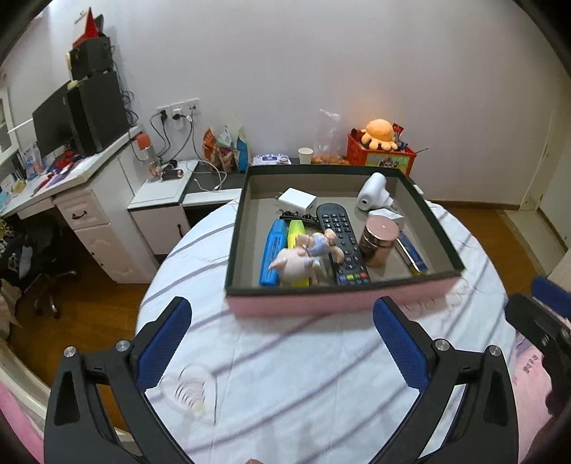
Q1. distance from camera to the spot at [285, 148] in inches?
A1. That's 44.7 inches.

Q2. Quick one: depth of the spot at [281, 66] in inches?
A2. I'd say 32.3 inches.

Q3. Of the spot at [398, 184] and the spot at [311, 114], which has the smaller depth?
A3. The spot at [398, 184] sits closer.

